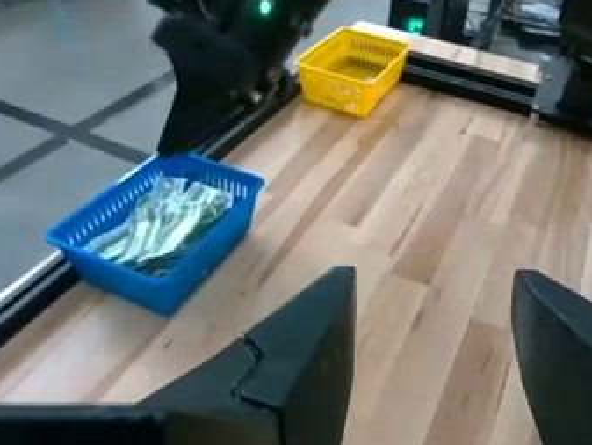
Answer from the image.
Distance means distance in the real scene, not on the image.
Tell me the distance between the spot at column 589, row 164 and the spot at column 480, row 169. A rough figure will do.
I'd say 15 centimetres.
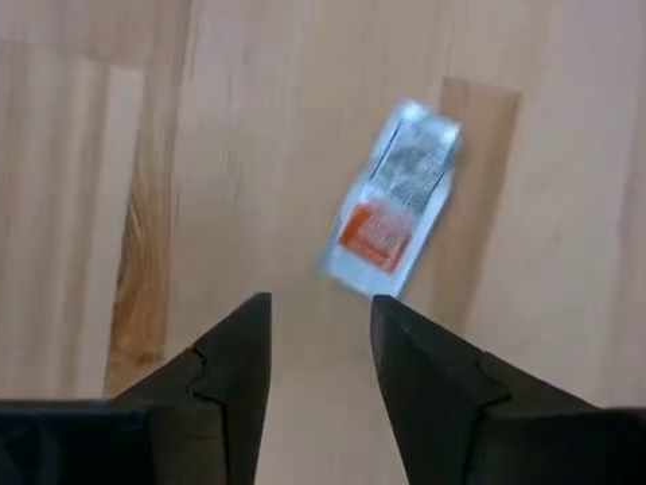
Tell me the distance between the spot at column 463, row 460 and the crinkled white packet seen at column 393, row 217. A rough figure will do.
I'd say 9 centimetres.
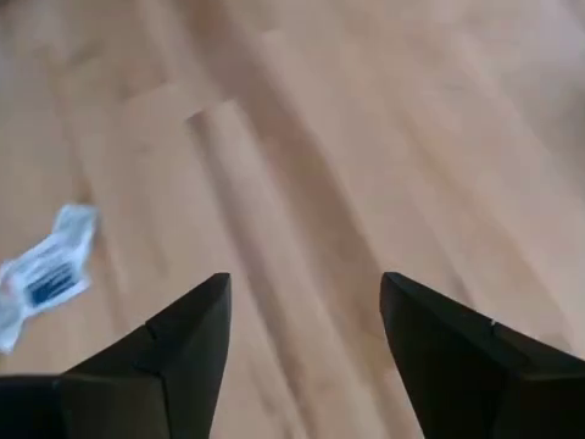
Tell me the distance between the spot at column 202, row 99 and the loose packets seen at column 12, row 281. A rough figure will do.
I'd say 20 centimetres.
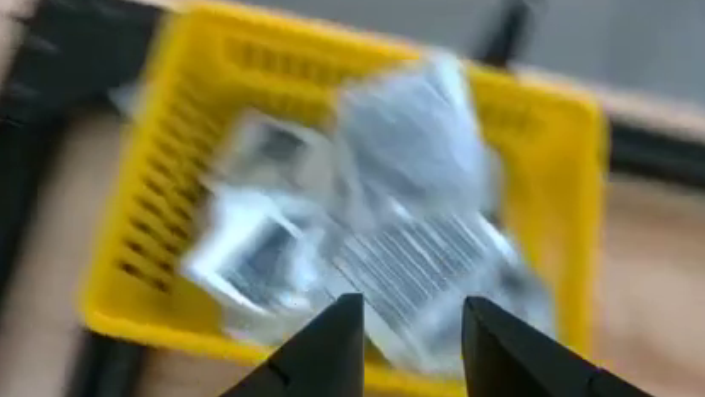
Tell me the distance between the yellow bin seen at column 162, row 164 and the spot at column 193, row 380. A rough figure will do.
I'd say 8 centimetres.
